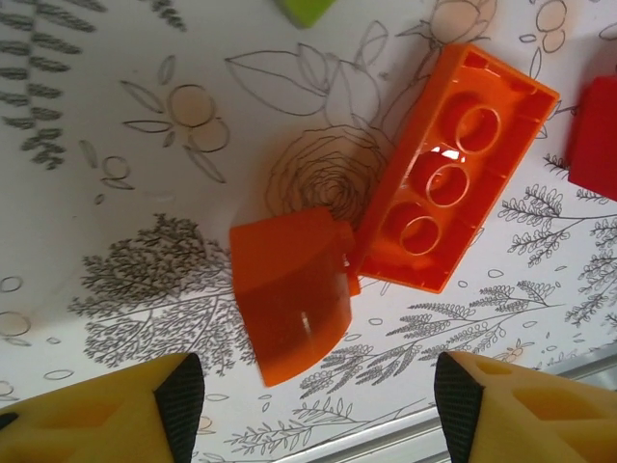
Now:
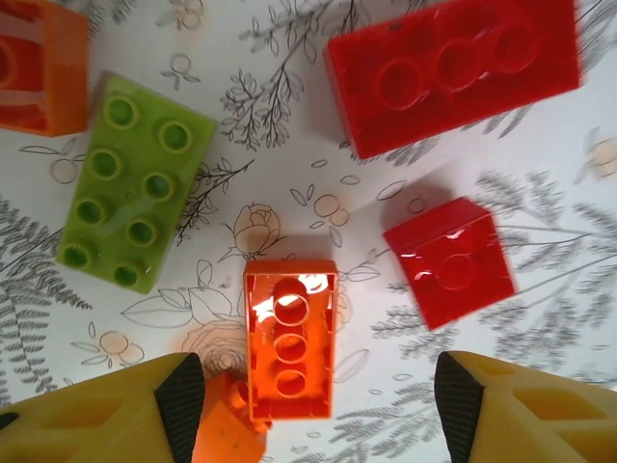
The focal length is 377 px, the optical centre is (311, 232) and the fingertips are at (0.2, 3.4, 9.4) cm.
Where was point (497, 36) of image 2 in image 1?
out of view
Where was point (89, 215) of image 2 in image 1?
out of view
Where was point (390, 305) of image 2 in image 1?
[534, 181]
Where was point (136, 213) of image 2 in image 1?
out of view
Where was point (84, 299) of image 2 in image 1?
[178, 10]
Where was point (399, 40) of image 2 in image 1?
out of view
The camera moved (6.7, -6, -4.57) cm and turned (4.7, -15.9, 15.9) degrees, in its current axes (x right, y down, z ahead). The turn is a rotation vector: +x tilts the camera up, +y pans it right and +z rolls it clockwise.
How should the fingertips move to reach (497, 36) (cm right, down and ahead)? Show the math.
Match in image 1: out of view, so can't triangulate
Estimated depth ~ 9.5 cm
Right of the camera = (x - centre x) * depth / focal length = (497 - 311) * 9.5 / 377 = 4.7 cm
Down from the camera = (y - centre y) * depth / focal length = (36 - 232) * 9.5 / 377 = -4.9 cm
Offset = (right, down, depth) - fingertips = (4.7, -4.9, 9.5) - (0.2, 3.4, 9.4) = (4.5, -8.3, 0.1) cm
Would the fingertips close on that exact spot? no
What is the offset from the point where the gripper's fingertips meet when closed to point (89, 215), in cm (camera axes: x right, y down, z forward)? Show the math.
Match in image 1: out of view, so can't triangulate
Estimated depth ~ 11.6 cm
Right of the camera = (x - centre x) * depth / focal length = (89 - 311) * 11.6 / 377 = -6.8 cm
Down from the camera = (y - centre y) * depth / focal length = (215 - 232) * 11.6 / 377 = -0.5 cm
Offset = (right, down, depth) - fingertips = (-6.8, -0.5, 11.6) - (0.2, 3.4, 9.4) = (-7.0, -3.9, 2.2) cm
Would the fingertips close on that exact spot? no
